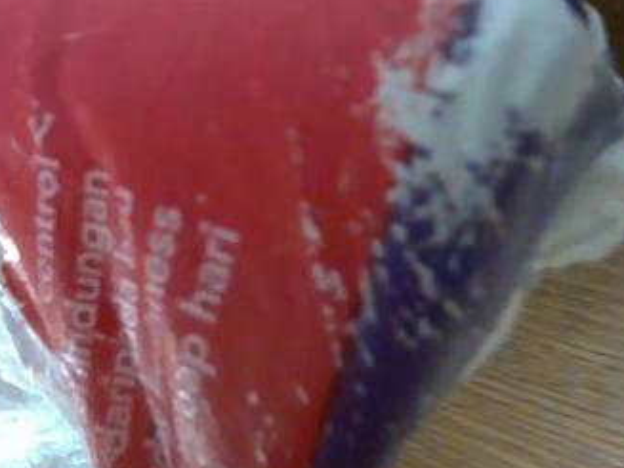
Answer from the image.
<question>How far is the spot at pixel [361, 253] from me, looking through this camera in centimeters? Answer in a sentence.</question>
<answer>It's roughly 5.8 centimeters from the lens.</answer>
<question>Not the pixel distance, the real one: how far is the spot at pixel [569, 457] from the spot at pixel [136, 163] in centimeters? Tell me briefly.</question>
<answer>About 8.4 centimeters apart.</answer>
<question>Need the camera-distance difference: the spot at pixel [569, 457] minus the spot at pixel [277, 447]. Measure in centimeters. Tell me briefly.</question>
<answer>4.3 centimeters, approximately.</answer>
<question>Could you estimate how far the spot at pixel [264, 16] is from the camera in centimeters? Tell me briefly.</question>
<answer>Approximately 6.0 centimeters.</answer>
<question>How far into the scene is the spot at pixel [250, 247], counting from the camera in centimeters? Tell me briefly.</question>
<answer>Looks like 6.1 centimeters.</answer>
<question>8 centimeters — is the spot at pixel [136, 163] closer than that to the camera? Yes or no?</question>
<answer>Yes.</answer>
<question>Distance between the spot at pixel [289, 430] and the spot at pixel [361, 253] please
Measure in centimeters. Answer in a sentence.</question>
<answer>The distance is about 2.0 centimeters.</answer>
